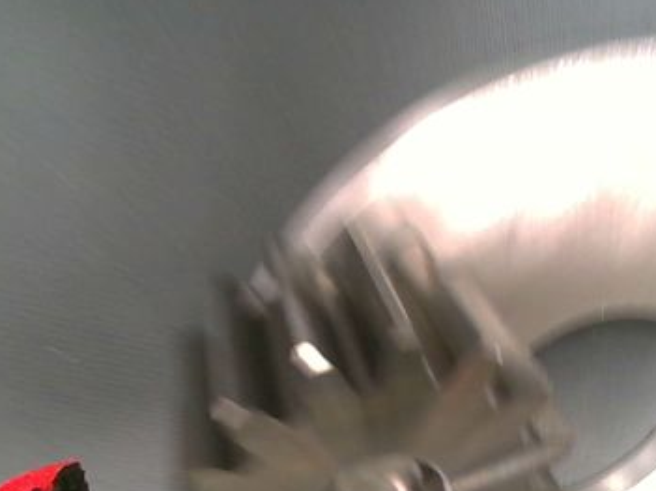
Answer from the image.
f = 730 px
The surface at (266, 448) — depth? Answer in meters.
0.08
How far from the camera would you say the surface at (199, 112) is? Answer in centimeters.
10
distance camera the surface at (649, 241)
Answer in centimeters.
11
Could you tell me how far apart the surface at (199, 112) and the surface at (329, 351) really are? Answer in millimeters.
40
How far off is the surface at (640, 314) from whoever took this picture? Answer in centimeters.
12
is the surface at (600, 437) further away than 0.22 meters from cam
no
